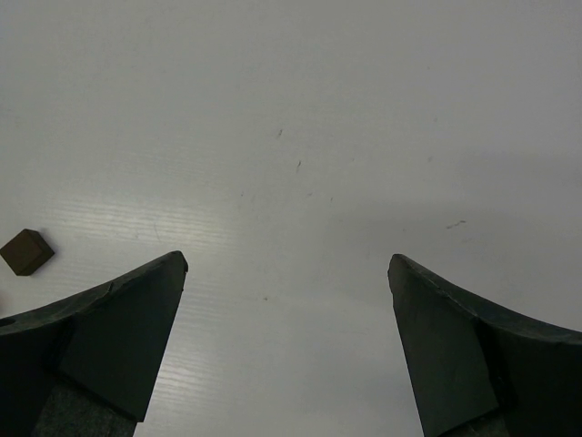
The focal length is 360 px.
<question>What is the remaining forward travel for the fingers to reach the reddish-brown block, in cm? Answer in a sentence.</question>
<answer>Along where the gripper points, the separation between its tips and the reddish-brown block is 8.8 centimetres.</answer>
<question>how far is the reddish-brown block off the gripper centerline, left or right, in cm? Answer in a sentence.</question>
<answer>In the left-right direction, the reddish-brown block is displaced from the claw by 22.7 centimetres to the left.</answer>
